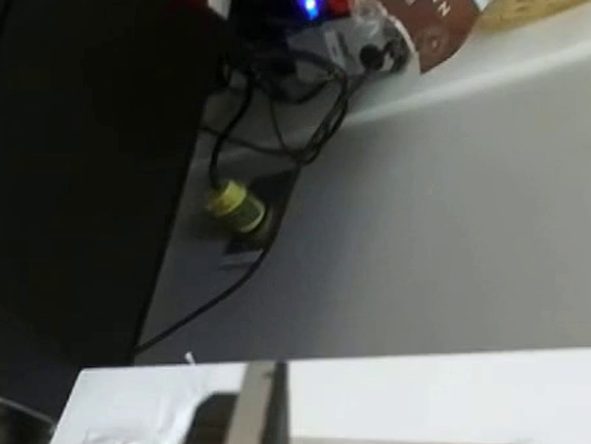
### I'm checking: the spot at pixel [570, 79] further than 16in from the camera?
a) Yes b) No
a

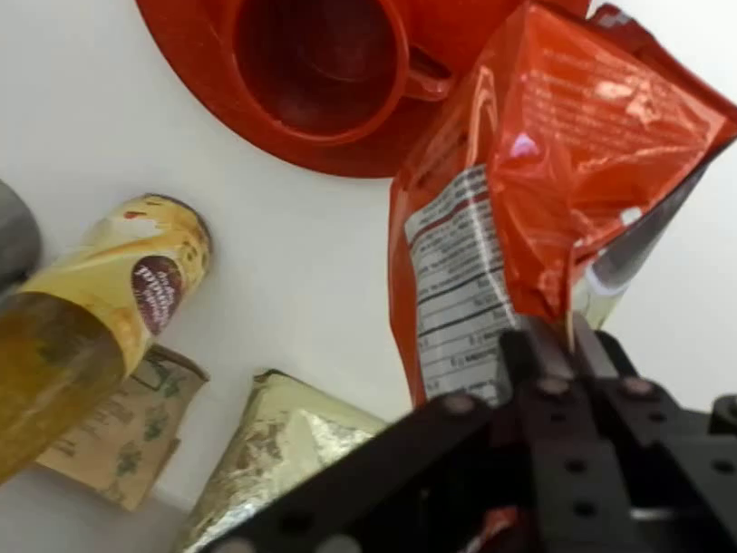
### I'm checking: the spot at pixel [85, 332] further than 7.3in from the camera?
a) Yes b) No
a

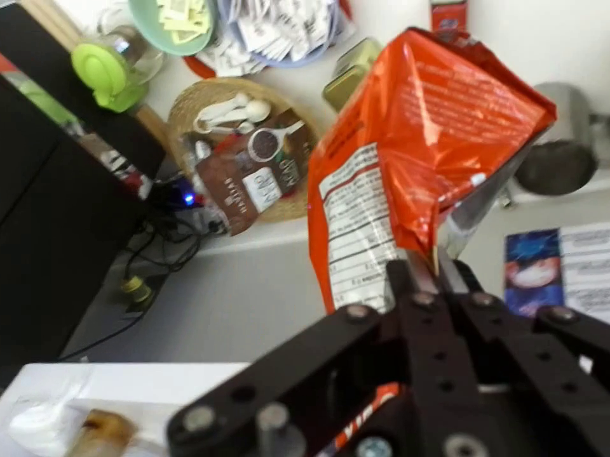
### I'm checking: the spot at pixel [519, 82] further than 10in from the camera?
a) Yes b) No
b

